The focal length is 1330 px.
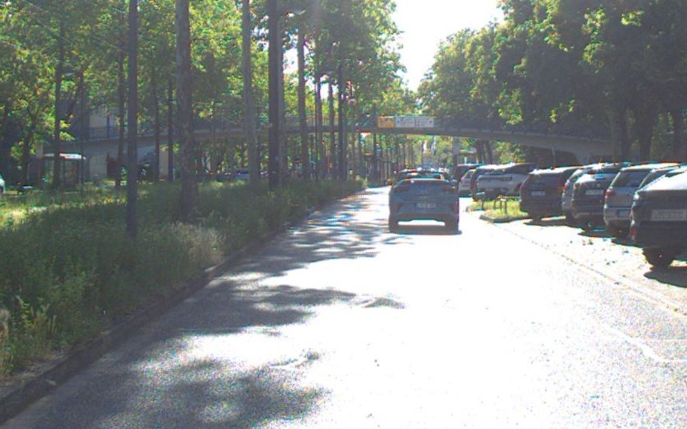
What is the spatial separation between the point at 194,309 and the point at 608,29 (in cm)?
3749

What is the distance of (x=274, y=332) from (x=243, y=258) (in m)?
9.28

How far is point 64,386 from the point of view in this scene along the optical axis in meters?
9.39

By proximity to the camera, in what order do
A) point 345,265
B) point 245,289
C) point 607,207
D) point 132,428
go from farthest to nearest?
point 607,207
point 345,265
point 245,289
point 132,428

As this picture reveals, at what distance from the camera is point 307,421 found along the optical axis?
831 centimetres

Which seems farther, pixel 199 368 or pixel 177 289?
pixel 177 289

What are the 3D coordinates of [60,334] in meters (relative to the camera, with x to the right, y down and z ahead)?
(-2.16, 0.87, 10.38)

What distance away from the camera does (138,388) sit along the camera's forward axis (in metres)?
9.51

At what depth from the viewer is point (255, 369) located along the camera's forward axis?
413 inches

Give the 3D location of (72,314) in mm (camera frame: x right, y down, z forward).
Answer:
(-2121, 741, 10628)

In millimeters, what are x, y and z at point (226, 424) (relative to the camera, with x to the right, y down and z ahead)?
(-711, 1215, 8237)

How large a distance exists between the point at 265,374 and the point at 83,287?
1.81m

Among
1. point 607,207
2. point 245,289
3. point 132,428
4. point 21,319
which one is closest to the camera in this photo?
point 132,428

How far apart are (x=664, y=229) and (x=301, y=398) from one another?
37.6ft

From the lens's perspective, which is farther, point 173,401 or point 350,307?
point 350,307

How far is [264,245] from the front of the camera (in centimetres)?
2585

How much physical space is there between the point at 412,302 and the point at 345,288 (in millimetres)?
1895

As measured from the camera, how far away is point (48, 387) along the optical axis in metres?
8.96

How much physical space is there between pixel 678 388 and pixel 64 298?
4774 millimetres

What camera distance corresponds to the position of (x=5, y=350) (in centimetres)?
882

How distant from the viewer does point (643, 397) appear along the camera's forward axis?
9099 mm

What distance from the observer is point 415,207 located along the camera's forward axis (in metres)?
32.8

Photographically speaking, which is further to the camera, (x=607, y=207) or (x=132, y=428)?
(x=607, y=207)
